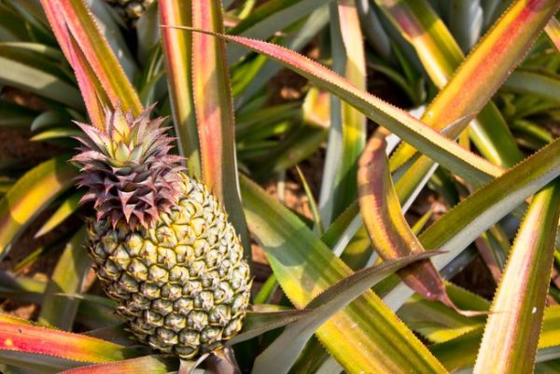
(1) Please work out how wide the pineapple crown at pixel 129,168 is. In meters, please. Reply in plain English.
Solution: About 0.086 m.
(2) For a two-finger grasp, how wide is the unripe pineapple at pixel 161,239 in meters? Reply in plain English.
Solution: About 0.113 m.
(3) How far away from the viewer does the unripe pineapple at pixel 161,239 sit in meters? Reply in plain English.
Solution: It's about 0.838 m away.
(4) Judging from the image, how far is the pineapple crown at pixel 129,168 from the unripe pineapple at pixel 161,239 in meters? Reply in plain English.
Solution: It comes to 0.063 m.
